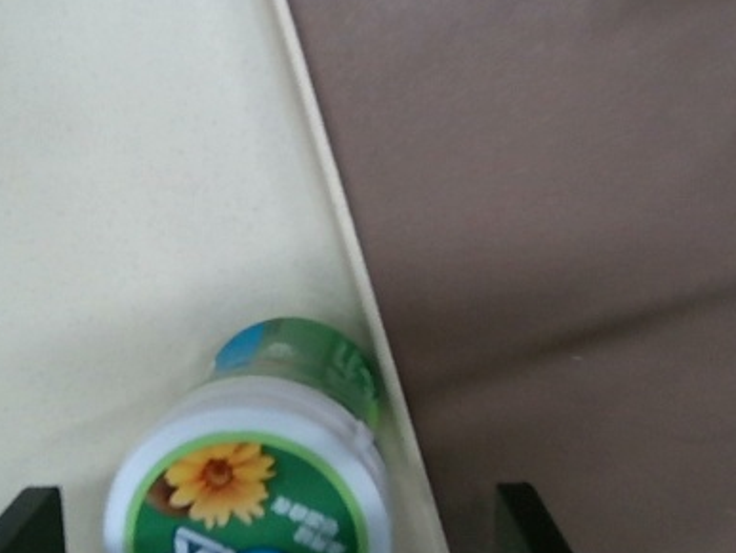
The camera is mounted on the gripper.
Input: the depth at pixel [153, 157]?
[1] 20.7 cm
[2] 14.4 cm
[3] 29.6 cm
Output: [1]
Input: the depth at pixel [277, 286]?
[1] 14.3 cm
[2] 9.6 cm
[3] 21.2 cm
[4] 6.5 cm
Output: [3]
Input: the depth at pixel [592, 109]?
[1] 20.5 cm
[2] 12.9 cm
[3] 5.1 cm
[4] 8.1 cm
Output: [1]
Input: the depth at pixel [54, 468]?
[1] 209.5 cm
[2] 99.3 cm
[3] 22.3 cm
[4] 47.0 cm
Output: [3]
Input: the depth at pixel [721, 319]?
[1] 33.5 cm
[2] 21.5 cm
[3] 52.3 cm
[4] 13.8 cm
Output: [2]
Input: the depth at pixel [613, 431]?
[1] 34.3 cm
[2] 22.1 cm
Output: [2]
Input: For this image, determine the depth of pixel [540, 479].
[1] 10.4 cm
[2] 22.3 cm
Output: [2]
